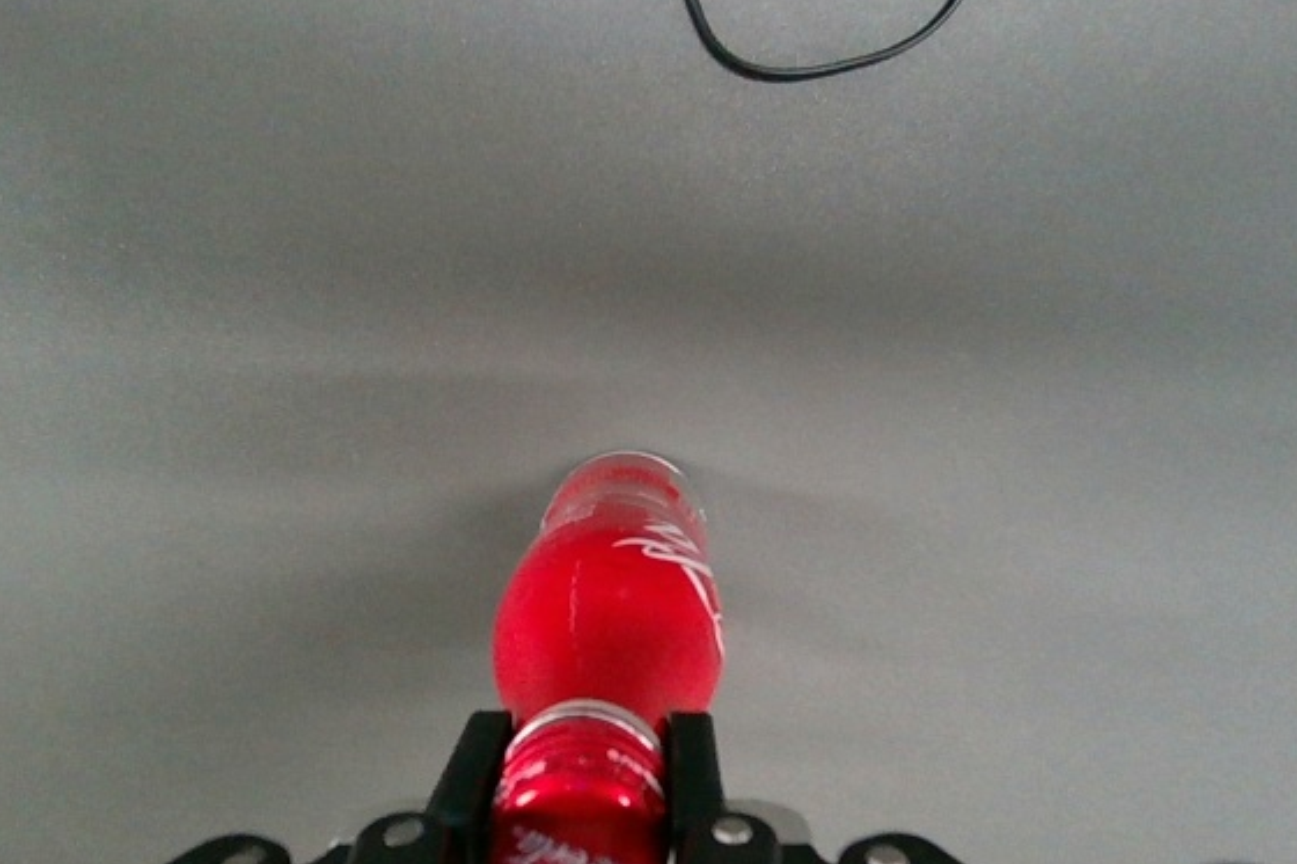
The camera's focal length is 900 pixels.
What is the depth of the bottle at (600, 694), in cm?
17.3
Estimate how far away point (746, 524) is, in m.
0.300
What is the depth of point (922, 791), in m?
0.319
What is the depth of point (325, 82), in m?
0.271
